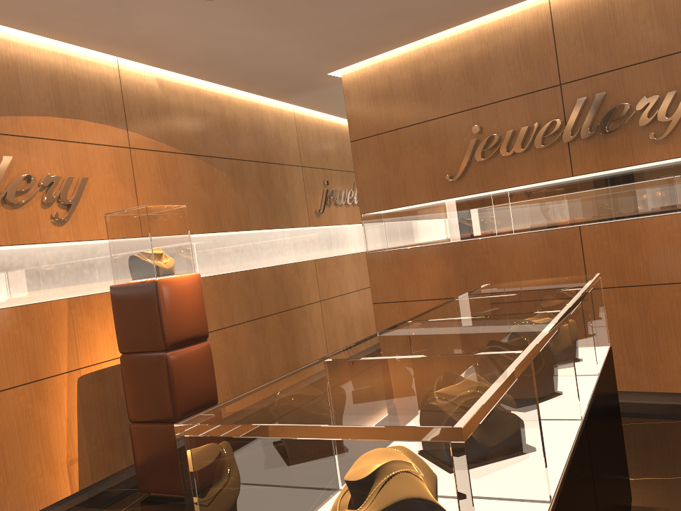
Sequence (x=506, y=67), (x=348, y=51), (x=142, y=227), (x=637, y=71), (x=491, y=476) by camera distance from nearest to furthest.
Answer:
1. (x=491, y=476)
2. (x=142, y=227)
3. (x=637, y=71)
4. (x=506, y=67)
5. (x=348, y=51)

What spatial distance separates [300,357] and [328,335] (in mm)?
711

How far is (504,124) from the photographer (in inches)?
210

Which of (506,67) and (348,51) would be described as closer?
(506,67)

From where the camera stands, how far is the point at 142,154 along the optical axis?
526cm

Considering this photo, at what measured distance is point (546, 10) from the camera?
504cm

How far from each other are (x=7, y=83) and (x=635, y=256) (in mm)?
4721

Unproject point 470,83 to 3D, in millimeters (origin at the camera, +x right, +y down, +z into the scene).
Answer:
(1147, -1519, 5496)

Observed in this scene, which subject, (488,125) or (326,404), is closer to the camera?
(326,404)

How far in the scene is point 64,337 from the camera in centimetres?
438

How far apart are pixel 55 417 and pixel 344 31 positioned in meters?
3.68

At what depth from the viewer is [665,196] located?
4.64 metres

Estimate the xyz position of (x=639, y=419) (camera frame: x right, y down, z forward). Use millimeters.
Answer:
(2178, 1195, 4550)

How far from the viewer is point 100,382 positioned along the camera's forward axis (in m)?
4.60

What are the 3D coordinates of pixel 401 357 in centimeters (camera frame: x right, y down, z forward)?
(16, 27, 163)

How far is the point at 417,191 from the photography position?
5925 mm

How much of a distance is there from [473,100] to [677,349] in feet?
8.54

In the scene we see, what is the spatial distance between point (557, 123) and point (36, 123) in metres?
3.94

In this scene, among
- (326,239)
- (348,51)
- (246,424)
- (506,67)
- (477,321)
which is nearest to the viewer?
(246,424)

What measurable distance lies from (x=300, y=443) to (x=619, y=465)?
7.50 ft

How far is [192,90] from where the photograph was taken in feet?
19.5

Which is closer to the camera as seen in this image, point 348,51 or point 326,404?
point 326,404

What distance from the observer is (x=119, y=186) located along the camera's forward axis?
5.00 m
